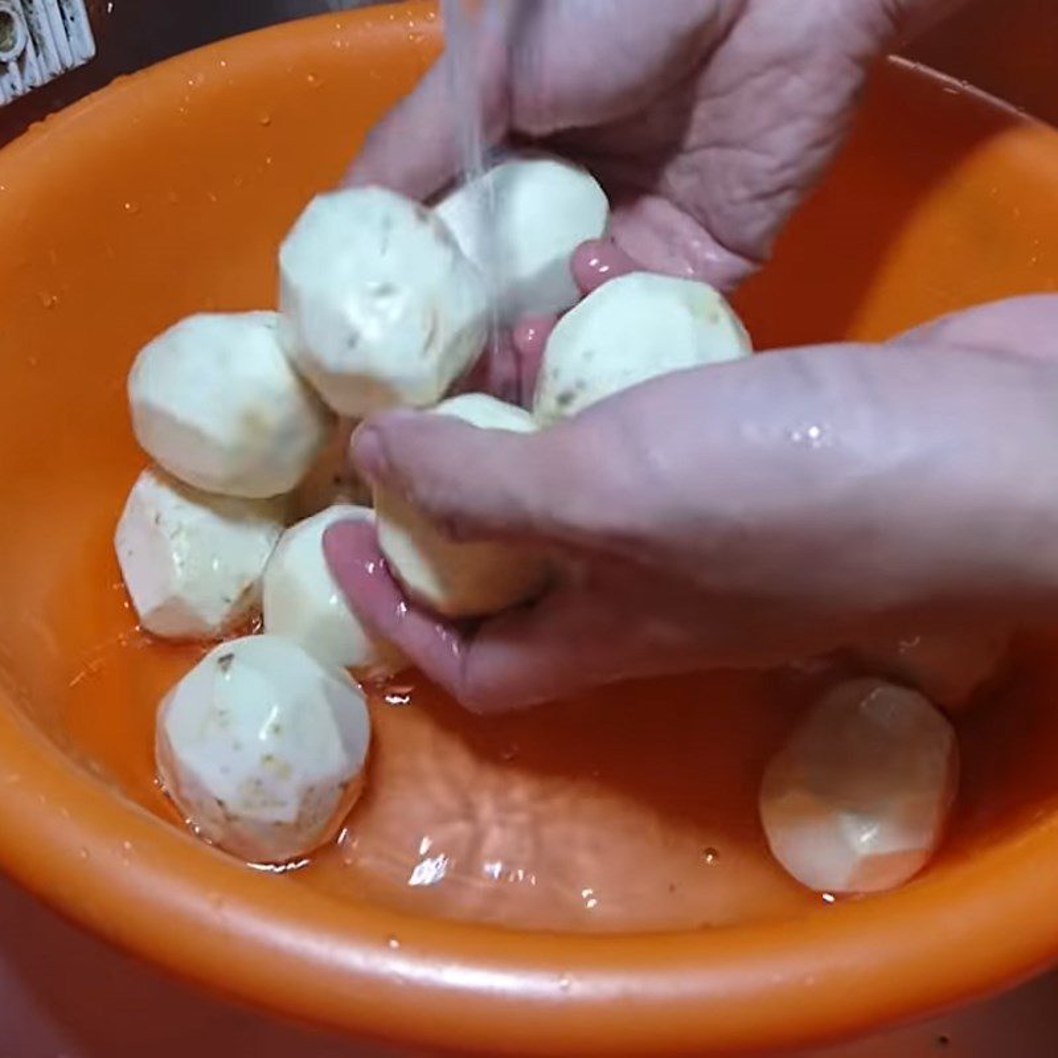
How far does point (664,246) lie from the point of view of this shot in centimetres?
approx. 60.7 cm

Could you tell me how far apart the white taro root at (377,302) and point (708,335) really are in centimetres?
approx. 7.2 cm

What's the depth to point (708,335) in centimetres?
approx. 52.6 cm

